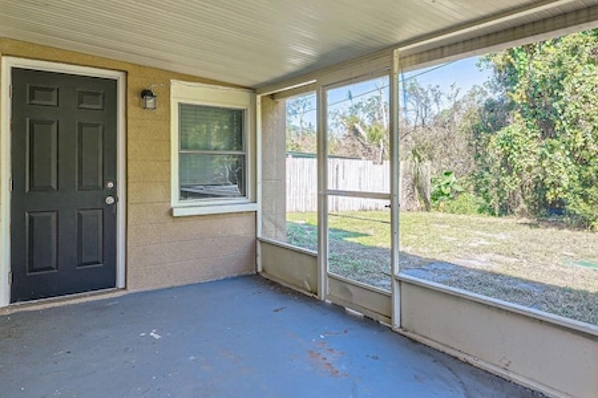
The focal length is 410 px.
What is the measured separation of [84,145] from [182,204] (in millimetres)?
1125

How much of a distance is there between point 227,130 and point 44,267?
2299 millimetres

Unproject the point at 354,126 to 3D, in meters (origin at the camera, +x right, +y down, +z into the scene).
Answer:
(0.53, -0.69, 3.81)

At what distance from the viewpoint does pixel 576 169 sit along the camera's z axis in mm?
3616

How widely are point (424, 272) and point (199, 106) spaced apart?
313 cm

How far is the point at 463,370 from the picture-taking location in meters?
2.57

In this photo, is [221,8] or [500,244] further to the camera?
[500,244]

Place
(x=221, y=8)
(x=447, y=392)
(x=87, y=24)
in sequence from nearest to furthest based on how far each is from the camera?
(x=447, y=392), (x=221, y=8), (x=87, y=24)

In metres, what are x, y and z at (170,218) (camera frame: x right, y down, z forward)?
(-1.38, 0.20, 4.66)

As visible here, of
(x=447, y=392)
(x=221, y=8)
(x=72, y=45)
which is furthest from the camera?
(x=72, y=45)

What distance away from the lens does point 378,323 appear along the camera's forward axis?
11.2 ft

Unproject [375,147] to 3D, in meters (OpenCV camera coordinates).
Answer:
(0.68, -0.45, 3.51)

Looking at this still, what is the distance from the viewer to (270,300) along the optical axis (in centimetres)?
413

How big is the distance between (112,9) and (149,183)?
6.40 ft

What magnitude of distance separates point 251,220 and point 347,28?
114 inches

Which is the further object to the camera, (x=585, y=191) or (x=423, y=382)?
(x=585, y=191)

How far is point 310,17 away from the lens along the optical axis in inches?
108

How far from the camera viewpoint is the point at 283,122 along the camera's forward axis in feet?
16.6

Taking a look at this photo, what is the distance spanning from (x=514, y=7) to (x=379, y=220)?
1878mm

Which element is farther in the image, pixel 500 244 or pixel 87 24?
pixel 500 244

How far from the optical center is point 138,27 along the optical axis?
328 centimetres

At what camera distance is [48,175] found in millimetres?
4065

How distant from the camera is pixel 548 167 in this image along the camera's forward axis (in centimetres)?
387
